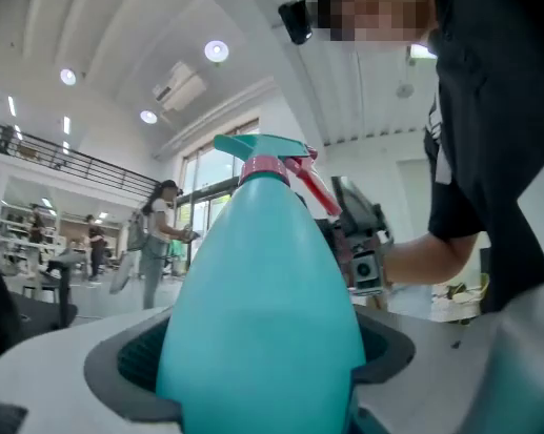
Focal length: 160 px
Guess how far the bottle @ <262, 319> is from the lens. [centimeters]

5.6 centimeters.

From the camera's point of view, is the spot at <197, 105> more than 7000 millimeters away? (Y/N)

N.

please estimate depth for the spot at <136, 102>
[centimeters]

338.3 centimeters.

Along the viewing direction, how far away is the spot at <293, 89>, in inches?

53.7 inches.

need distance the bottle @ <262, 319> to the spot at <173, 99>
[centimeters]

570.6 centimeters.

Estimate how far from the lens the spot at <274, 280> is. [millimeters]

65 millimeters.

